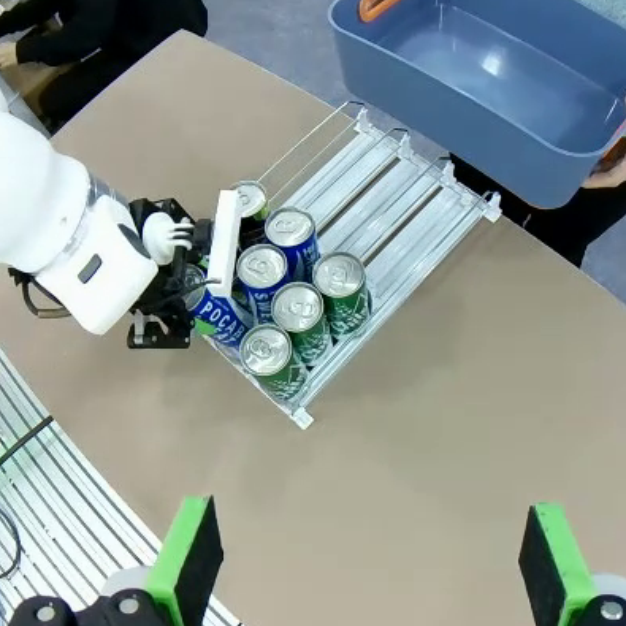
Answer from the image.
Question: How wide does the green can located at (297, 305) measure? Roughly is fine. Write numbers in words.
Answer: forty-four millimetres

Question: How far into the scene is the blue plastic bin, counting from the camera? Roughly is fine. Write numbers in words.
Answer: five hundred forty-two millimetres

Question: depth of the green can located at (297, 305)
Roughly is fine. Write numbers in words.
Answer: five hundred fifty-two millimetres

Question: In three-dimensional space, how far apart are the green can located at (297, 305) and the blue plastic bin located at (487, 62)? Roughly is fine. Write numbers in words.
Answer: three hundred twenty-eight millimetres

